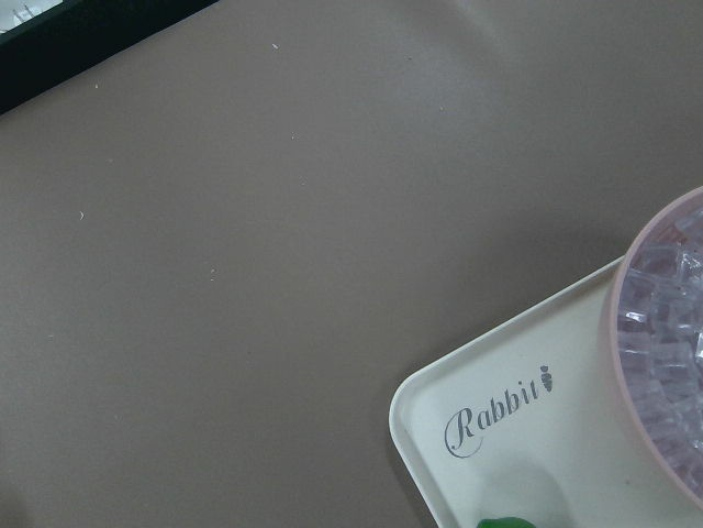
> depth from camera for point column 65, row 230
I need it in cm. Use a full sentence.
The range from the camera to point column 65, row 230 is 40.2 centimetres.
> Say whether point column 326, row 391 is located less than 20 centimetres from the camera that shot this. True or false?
false
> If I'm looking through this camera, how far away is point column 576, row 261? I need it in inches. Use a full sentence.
The depth of point column 576, row 261 is 14.6 inches.
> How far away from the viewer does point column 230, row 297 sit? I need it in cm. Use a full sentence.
The camera is separated from point column 230, row 297 by 37.7 centimetres.
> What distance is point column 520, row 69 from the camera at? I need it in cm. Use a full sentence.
Point column 520, row 69 lies at roughly 42.3 centimetres from the camera.
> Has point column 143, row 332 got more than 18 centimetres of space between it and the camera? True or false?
true
